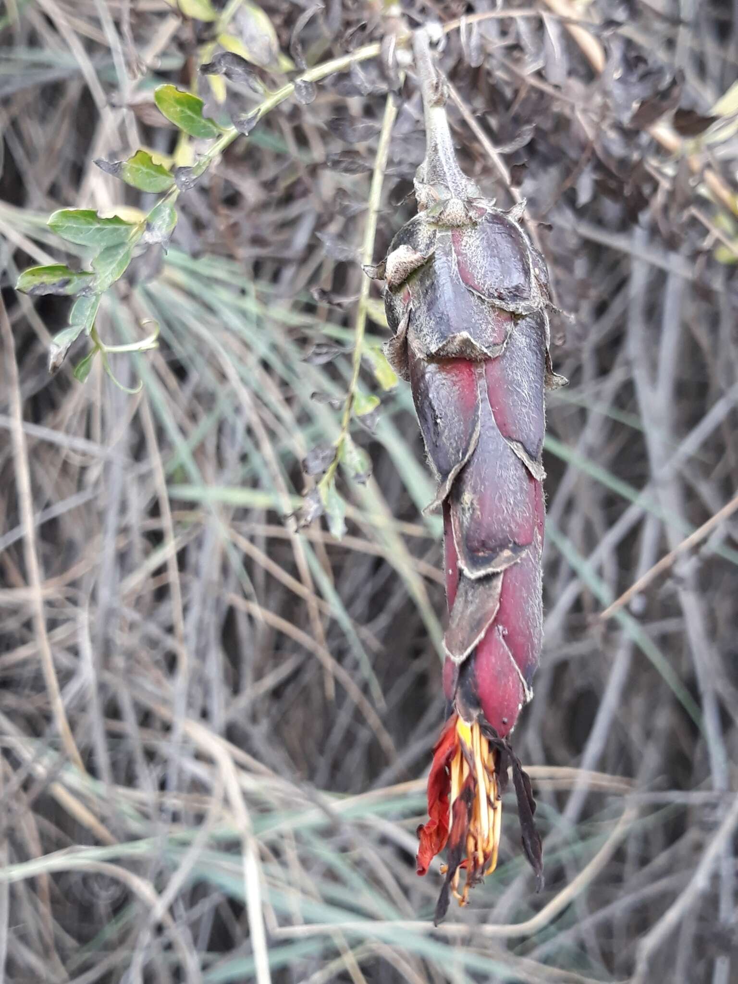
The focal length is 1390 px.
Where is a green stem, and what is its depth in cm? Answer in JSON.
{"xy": [436, 124], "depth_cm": 13.6}
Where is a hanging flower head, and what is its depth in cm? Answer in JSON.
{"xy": [480, 479], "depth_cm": 12.2}
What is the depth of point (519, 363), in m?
0.125
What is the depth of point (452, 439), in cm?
12.3
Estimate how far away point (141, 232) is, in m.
0.146
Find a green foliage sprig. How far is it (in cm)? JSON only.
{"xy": [160, 217], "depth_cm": 14.5}
